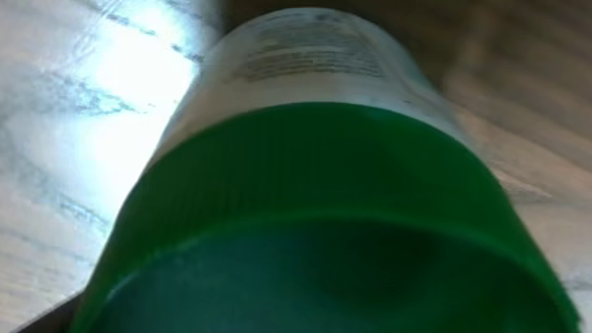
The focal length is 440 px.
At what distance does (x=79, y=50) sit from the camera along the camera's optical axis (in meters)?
0.12

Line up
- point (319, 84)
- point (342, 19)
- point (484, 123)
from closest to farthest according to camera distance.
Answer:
point (319, 84) → point (342, 19) → point (484, 123)

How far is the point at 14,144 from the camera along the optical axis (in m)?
0.13

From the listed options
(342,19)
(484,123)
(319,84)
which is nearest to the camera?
(319,84)

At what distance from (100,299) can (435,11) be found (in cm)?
10.0

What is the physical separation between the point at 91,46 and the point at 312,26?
0.06 m

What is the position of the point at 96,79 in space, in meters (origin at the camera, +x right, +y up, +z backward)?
(-0.055, 0.024, -0.119)

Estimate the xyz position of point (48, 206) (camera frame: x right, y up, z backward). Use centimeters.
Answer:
(-8.0, -1.3, -14.0)

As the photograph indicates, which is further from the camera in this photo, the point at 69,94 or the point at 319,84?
the point at 69,94

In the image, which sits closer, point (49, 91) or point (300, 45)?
point (300, 45)

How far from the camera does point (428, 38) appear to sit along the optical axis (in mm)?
115

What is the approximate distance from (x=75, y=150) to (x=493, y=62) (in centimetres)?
12.2

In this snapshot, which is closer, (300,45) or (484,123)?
(300,45)

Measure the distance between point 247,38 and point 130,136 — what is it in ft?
0.17

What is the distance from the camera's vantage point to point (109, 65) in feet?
0.38

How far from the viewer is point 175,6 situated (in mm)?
109

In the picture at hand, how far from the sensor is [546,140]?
0.13 metres

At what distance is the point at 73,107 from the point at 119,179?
0.03 m

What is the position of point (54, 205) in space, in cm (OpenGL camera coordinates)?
(-7.8, -1.2, -14.0)

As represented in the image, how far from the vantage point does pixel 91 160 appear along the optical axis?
13.2 cm

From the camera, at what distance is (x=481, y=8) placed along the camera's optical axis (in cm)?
11.1

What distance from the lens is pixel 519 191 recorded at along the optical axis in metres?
0.14
